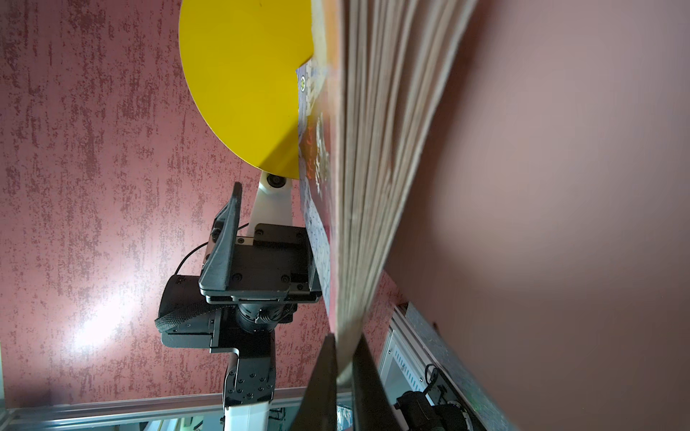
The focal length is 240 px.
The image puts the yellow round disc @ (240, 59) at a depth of 0.21 m.
